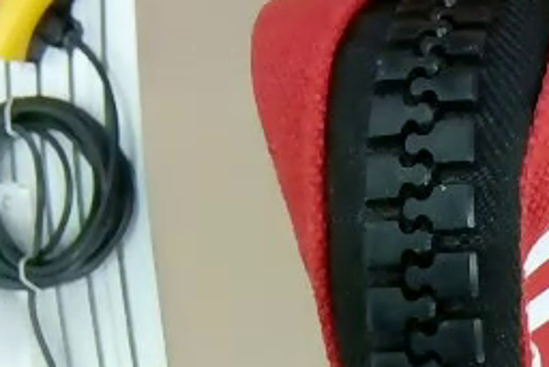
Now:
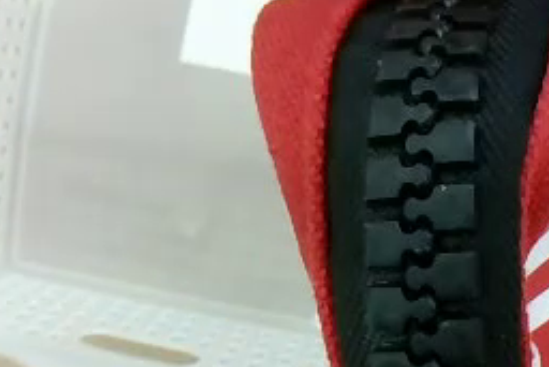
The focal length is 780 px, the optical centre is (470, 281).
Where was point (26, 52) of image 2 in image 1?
out of view
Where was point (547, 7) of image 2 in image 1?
on the gripper
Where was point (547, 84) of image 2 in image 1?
on the gripper
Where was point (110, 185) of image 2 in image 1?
out of view
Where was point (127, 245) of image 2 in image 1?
out of view
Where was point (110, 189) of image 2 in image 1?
out of view
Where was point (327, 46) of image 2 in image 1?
on the gripper
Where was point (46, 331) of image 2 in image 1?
out of view
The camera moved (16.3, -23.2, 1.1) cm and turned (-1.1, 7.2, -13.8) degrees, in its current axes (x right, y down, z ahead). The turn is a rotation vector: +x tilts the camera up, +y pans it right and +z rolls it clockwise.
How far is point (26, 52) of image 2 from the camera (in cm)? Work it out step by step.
In image 1: out of view, so can't triangulate
Depth by eye ≈ 31.5 cm
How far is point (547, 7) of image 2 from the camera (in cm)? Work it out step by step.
In image 1: it moves with the camera, so can't triangulate
Depth by eye ≈ 9.3 cm
